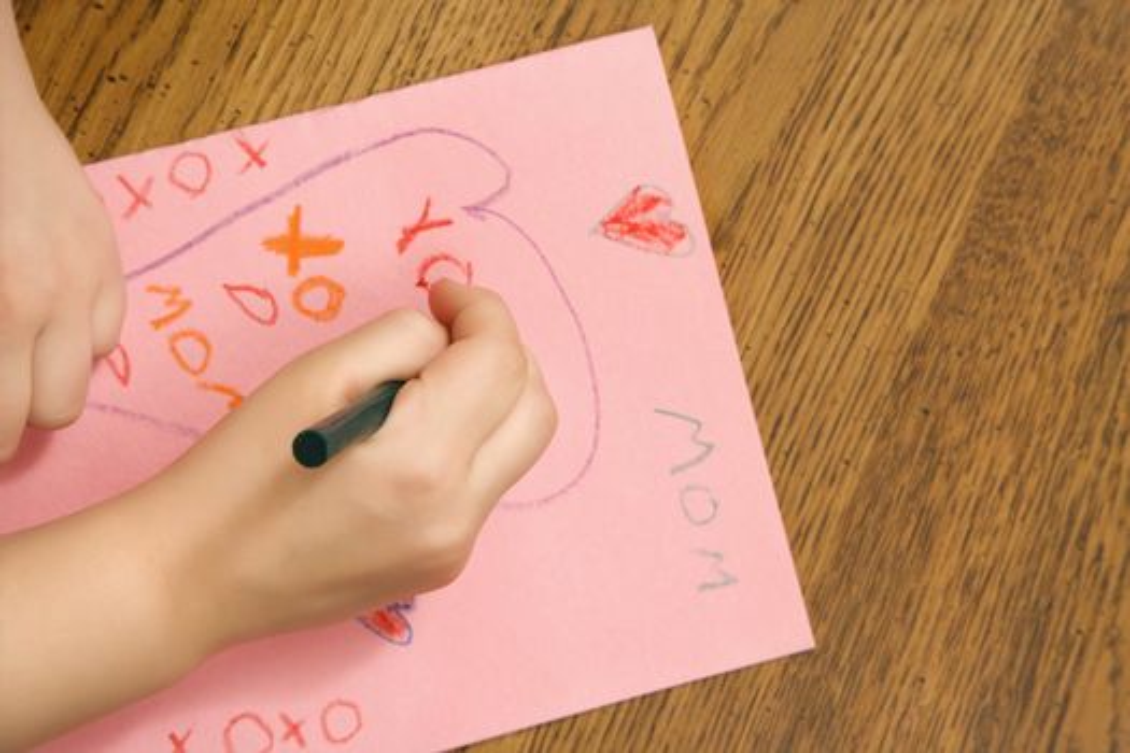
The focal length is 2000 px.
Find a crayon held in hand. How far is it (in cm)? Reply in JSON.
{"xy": [345, 427], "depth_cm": 62.7}
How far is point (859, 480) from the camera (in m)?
0.747
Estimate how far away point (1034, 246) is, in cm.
75.3
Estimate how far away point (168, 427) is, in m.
0.741
